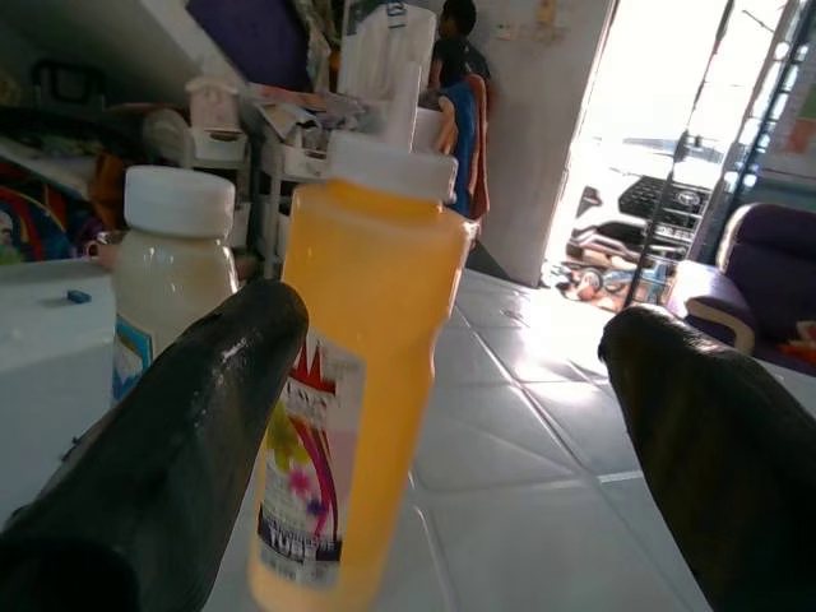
Operator: What's the depth of the white cap @ (x=168, y=200) in this frame? A rough figure will do.
Robot: roughly 19 centimetres
Operator: How big is the white cap @ (x=168, y=200) along its longest side? A rough figure will do.
Robot: roughly 4 centimetres
Operator: How far does the white bottle @ (x=174, y=270) lie from the point of view of this shot? A rough figure will do.
Robot: roughly 20 centimetres
Operator: dist the white cap @ (x=168, y=200) to the white bottle @ (x=174, y=270)? A rough figure will do.
Robot: roughly 3 centimetres
